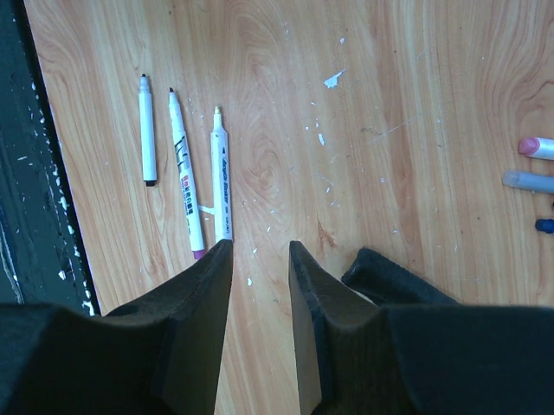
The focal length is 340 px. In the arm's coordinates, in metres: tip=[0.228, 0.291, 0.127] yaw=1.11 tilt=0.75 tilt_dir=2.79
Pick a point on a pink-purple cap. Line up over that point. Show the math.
Pink-purple cap: at (530, 144)
Where the gripper would land: (280, 213)
Offset right in the picture ≈ 0.169 m
Offset up in the picture ≈ 0.053 m
Picture right, in the arm's axes = (cos(yaw), sin(yaw)) = (cos(1.11), sin(1.11)) = (0.445, 0.896)
Picture up, in the arm's axes = (-sin(yaw), cos(yaw)) = (-0.896, 0.445)
Move = offset right × picture right + offset up × picture up = 0.169 × (0.445, 0.896) + 0.053 × (-0.896, 0.445) = (0.028, 0.175) m
New position = tip + move = (0.228, 0.291) + (0.028, 0.175) = (0.256, 0.466) m
Distance to move = √(0.028² + 0.175²) = 0.177 m
Lined up before moving (within 0.02 m)? 0.177 ≥ 0.02, so no
